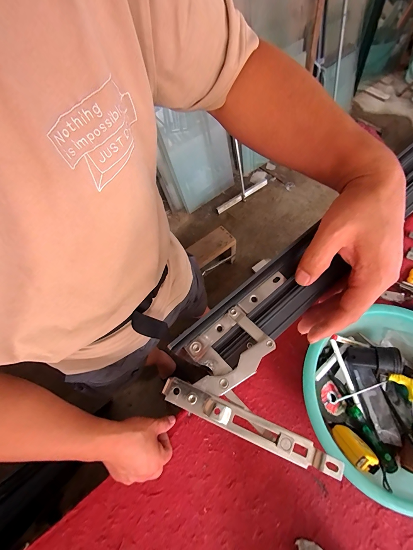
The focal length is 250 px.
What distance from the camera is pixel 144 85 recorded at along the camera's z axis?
0.225 m

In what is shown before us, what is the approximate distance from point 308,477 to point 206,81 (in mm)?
677

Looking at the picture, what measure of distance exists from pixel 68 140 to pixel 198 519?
0.612 m

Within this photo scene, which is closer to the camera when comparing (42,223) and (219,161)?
(42,223)

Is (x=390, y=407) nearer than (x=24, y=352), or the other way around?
(x=24, y=352)

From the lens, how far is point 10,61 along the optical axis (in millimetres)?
146

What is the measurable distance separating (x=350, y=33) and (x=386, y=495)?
8.849 feet

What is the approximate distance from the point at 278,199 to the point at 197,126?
0.869m

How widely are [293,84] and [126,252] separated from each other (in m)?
0.270

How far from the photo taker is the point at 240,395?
52.8cm

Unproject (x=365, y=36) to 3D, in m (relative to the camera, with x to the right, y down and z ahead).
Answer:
(1.267, -1.899, 1.943)

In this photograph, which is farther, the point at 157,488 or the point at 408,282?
the point at 408,282

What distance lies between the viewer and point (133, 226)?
276 mm

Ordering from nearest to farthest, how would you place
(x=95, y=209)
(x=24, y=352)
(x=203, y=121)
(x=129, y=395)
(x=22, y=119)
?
(x=22, y=119) < (x=95, y=209) < (x=24, y=352) < (x=129, y=395) < (x=203, y=121)

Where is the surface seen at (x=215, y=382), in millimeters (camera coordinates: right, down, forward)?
(9, 100, 231)

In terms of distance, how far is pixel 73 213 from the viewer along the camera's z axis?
0.739ft

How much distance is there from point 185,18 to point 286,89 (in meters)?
0.125

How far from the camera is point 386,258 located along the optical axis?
22.4 cm

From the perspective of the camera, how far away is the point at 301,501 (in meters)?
0.464

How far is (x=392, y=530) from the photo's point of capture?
434 millimetres

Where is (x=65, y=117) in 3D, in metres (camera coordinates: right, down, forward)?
(-0.105, -0.117, 0.183)

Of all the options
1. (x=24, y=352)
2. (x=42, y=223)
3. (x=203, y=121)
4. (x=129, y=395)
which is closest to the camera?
(x=42, y=223)

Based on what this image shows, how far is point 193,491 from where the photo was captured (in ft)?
1.536
